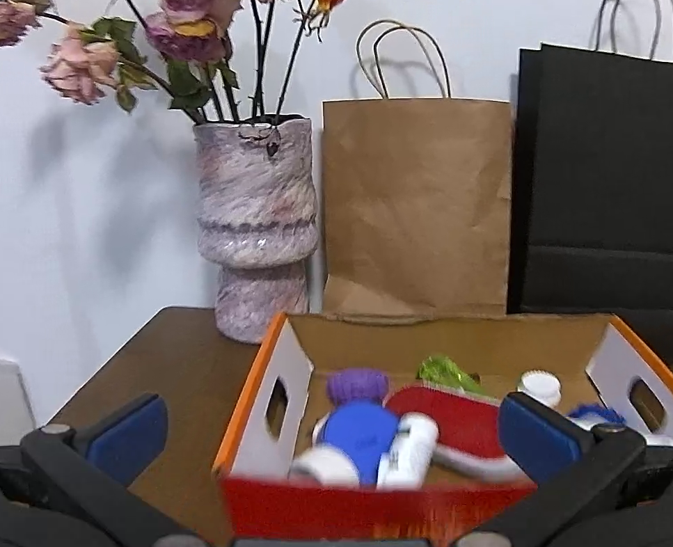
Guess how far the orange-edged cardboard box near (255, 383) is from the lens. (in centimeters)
36.1 cm
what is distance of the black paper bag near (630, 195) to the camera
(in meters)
0.457 m
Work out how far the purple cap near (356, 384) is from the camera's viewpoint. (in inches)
17.0 in
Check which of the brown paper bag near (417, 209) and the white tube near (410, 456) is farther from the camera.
The brown paper bag
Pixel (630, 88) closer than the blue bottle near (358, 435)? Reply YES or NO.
NO
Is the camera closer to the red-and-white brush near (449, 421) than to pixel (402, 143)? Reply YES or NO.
YES
